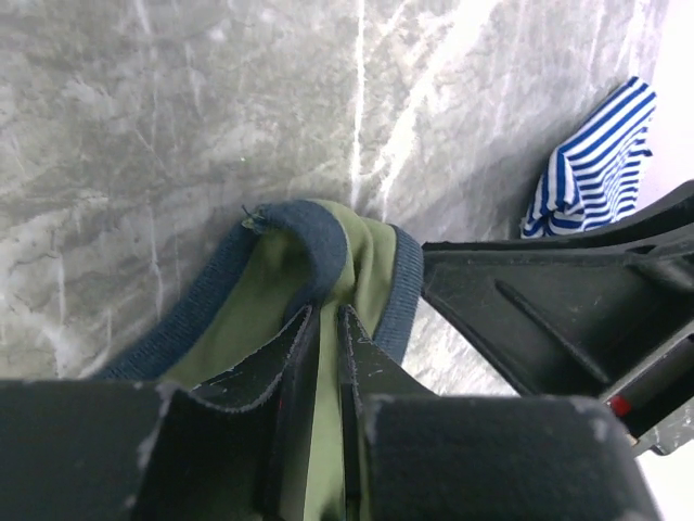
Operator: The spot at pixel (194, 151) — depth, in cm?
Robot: 12.0cm
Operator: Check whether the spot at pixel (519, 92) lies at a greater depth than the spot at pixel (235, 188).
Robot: Yep
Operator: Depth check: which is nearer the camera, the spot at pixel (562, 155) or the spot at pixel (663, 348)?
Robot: The spot at pixel (663, 348)
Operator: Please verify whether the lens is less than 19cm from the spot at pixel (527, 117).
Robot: Nope
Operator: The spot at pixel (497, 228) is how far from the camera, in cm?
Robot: 26.1cm
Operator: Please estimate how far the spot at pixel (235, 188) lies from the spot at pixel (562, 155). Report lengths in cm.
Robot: 22.0cm
